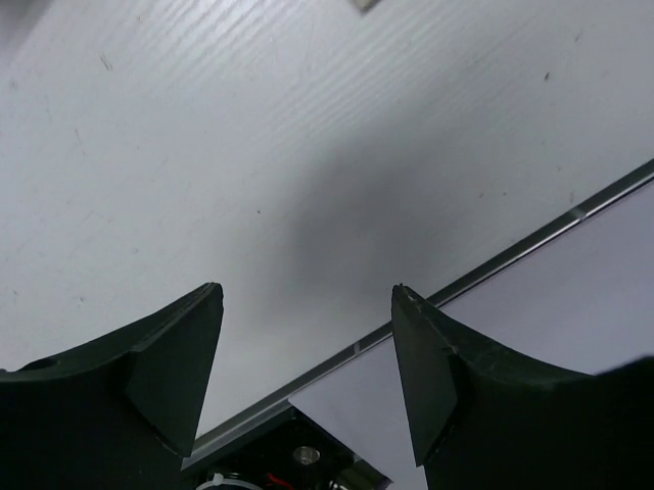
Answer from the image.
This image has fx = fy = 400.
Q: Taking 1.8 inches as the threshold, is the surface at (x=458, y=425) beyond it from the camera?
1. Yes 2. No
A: 1.
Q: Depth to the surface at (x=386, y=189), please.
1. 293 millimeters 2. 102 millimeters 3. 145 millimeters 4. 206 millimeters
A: 4.
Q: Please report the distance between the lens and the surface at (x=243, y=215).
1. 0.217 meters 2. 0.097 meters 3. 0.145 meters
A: 1.
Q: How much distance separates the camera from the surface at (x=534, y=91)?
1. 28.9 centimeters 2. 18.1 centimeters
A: 2.
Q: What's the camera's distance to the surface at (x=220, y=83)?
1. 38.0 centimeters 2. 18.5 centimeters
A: 2.
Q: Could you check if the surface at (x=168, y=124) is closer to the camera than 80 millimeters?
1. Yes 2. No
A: 2.
